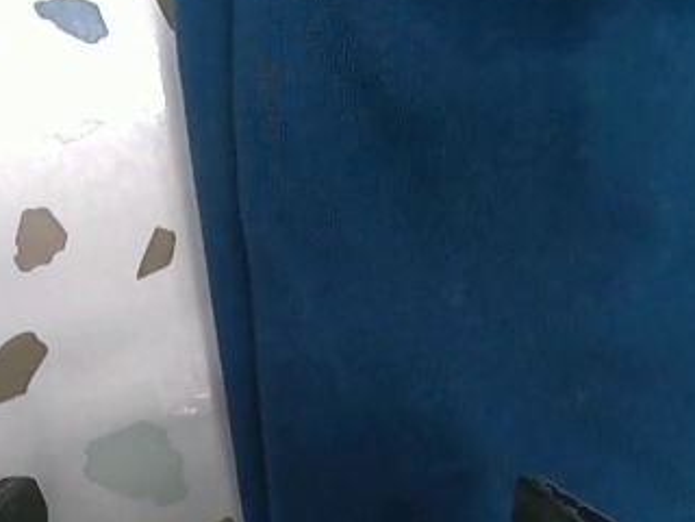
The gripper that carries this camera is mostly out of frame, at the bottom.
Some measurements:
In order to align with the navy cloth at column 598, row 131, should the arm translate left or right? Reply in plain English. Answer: My answer: right.
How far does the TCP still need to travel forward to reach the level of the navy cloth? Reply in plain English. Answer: Something like 2.3 inches.
